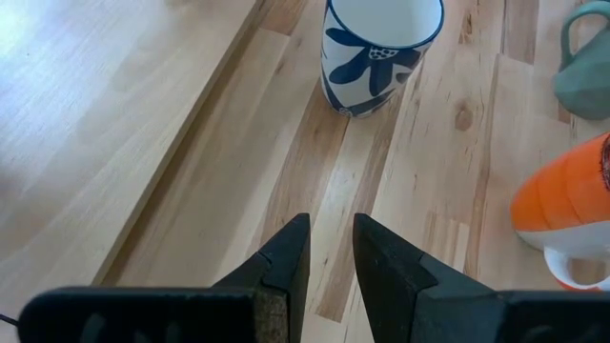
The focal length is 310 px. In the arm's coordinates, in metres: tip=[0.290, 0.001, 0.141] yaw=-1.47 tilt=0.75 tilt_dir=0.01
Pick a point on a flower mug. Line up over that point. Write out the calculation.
Flower mug: pixel (376, 52)
Where the gripper would land: (306, 271)
Offset right in the image: about 0.039 m
Offset up in the image: about 0.130 m
Image right, in the arm's axes = (cos(yaw), sin(yaw)) = (cos(-1.47), sin(-1.47)) = (0.101, -0.995)
Image up, in the arm's axes = (-sin(yaw), cos(yaw)) = (0.995, 0.101)
Move = offset right * image right + offset up * image up = 0.039 * (0.101, -0.995) + 0.130 * (0.995, 0.101) = (0.133, -0.026) m
New position = tip + move = (0.290, 0.001) + (0.133, -0.026) = (0.423, -0.025) m
Length of the move = sqrt(0.133^2 + (-0.026)^2) = 0.136 m
Lined up already (within 0.02 m)? 0.136 >= 0.02, so no
